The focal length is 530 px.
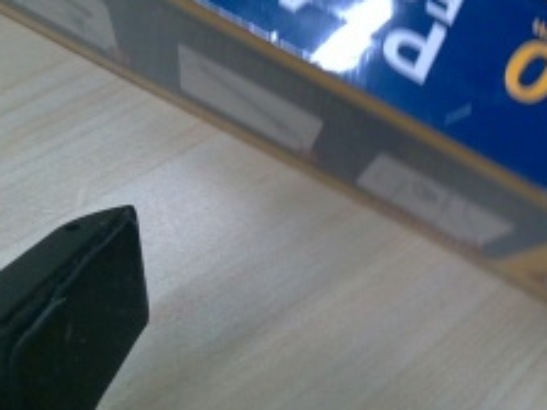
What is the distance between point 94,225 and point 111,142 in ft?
0.211

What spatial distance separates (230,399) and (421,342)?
0.053 meters

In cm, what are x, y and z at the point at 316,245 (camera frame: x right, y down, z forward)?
(1.2, 1.1, 14.5)

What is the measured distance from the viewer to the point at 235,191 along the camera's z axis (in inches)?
5.75

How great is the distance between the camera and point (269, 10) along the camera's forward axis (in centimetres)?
10.7

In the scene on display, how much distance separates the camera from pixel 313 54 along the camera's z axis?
0.346ft

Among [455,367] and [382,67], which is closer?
[382,67]

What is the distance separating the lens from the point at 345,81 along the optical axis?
0.106 m

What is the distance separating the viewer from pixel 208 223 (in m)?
0.142

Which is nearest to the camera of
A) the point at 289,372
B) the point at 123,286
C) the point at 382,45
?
the point at 123,286

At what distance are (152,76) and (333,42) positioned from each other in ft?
0.186

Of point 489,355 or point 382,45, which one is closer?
point 382,45

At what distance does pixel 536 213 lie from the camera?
114 millimetres

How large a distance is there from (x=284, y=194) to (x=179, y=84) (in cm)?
4.0

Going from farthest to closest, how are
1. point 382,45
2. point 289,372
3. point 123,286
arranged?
point 289,372, point 382,45, point 123,286

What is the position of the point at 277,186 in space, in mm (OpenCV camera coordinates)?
(1, -5, 148)

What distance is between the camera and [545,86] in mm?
111

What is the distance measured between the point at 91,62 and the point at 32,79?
1.5cm

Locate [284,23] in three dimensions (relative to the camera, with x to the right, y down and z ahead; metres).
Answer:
(0.002, -0.037, 0.106)

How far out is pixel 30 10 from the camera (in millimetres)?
144

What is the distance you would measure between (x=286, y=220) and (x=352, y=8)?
6.0 centimetres

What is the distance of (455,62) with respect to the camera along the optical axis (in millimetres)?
109

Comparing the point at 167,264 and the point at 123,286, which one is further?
the point at 167,264
